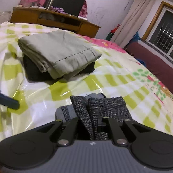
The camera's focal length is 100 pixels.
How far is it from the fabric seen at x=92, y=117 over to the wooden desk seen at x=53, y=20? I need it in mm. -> About 1365 millimetres.
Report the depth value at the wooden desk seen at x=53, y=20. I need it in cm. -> About 103.0 centimetres.
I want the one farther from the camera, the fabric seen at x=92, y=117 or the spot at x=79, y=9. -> The spot at x=79, y=9.
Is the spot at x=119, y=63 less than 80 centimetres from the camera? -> Yes.
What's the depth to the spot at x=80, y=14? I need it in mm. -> About 1409 millimetres.
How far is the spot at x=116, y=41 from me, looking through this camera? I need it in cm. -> About 213.0 centimetres.
